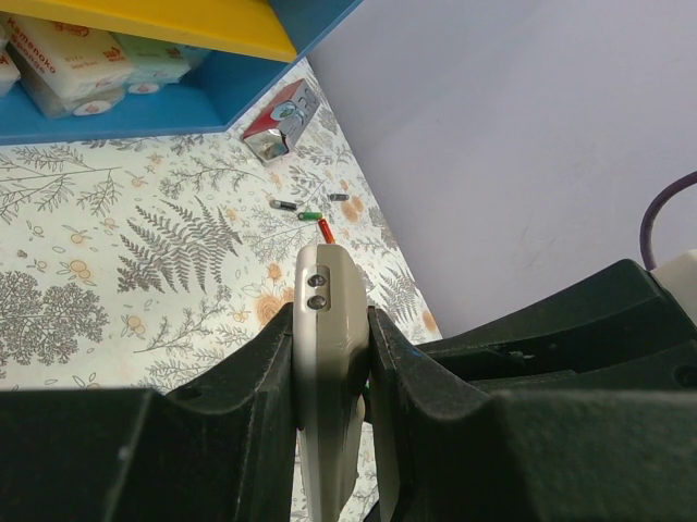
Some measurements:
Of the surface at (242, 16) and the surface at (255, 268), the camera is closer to the surface at (242, 16).
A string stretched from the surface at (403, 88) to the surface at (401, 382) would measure 78.3 cm.
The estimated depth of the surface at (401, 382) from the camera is 8.2 cm.
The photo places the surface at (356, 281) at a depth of 12.6 cm.
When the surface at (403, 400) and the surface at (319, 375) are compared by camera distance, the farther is the surface at (319, 375).
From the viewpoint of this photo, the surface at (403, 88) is 77.7 cm away.
